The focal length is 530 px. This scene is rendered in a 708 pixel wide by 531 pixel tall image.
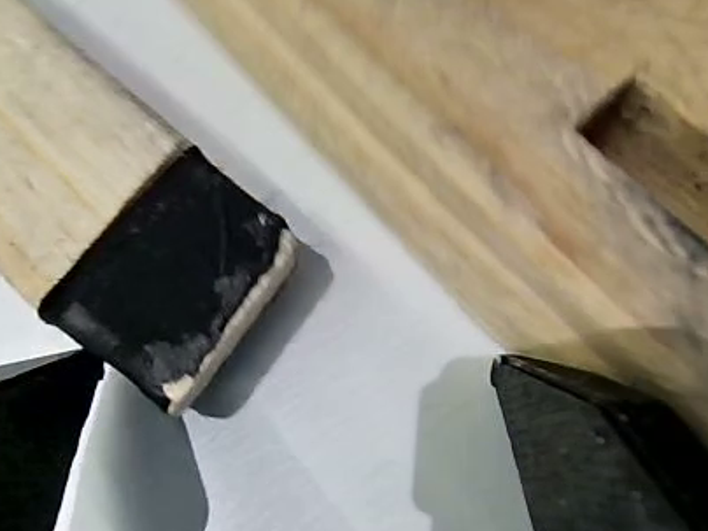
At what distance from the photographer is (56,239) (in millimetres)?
91

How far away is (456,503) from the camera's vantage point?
0.098m

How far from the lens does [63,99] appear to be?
3.98 inches

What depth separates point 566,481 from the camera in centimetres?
7.3

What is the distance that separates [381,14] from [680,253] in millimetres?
69

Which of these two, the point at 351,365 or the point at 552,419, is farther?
the point at 351,365

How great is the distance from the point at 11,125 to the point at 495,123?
89 mm

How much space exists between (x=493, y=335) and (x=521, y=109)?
0.042 metres

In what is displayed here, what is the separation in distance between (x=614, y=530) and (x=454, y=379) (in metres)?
0.046

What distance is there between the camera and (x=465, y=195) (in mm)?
100

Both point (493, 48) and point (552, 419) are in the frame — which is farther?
point (493, 48)

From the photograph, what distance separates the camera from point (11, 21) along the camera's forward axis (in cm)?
10.8

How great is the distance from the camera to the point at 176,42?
0.131m

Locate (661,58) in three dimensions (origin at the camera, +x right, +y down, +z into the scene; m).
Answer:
(0.056, -0.037, 0.110)

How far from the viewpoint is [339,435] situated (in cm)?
10.1

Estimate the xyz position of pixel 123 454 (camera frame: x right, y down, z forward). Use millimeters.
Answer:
(-46, 37, 98)

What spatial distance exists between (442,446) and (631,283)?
44 millimetres

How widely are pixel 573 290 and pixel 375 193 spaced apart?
43 mm

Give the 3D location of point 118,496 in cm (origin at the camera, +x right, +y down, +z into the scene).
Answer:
(-4.6, 4.5, 9.5)

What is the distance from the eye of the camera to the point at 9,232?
0.092m
